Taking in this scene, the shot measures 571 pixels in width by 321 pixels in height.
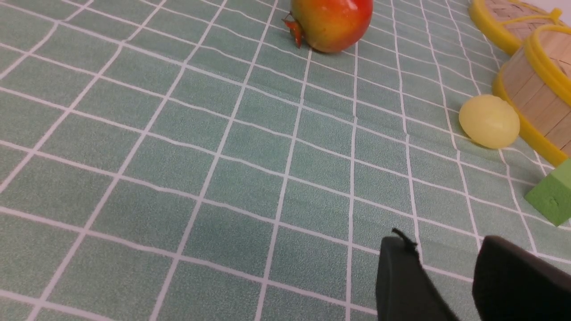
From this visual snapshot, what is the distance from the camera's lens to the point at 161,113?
270mm

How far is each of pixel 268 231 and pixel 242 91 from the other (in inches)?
4.97

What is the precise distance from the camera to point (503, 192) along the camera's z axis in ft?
1.087

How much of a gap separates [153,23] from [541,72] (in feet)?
1.172

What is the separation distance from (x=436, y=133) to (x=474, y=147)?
37 millimetres

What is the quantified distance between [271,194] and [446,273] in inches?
4.78

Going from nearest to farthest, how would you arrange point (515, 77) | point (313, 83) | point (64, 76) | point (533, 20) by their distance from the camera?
point (64, 76) < point (313, 83) < point (515, 77) < point (533, 20)

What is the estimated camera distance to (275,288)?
0.697 ft

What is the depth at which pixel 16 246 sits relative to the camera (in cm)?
18.6

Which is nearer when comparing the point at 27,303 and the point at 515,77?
the point at 27,303

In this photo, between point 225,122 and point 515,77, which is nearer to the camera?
point 225,122

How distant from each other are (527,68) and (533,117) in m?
0.051

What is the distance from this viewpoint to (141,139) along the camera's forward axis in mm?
250

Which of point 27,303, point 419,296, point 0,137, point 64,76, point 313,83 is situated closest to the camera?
point 419,296

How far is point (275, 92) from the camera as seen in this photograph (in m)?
0.325

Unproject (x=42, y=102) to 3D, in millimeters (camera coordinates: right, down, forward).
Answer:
(-148, -38, 246)

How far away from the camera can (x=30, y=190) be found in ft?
0.677

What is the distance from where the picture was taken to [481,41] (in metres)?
0.542

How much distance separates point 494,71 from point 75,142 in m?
0.461

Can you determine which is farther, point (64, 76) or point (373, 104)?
point (373, 104)

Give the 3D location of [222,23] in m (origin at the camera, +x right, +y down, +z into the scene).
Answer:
(-0.059, -0.130, 0.370)

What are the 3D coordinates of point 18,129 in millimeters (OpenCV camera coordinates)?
(-151, -20, 228)

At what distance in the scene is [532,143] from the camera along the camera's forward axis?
39.4cm
